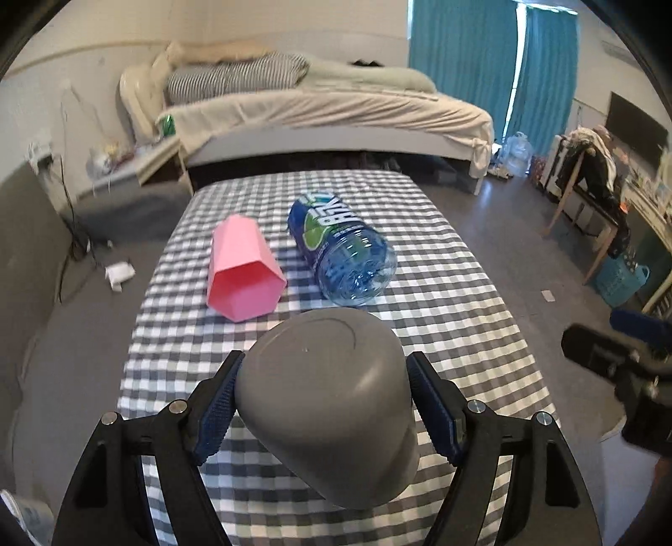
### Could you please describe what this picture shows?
A gripper holds a smooth grey object over a checked cloth where a pink faceted cup and a blue-labelled plastic bottle lie, with a bed and blue curtains in the room behind.

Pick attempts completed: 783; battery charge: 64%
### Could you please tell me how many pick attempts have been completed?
783 pick attempts

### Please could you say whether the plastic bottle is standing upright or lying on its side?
Lying on its side.

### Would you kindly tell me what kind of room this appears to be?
It appears to be a bedroom.

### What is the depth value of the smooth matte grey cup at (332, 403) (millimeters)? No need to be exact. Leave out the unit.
74

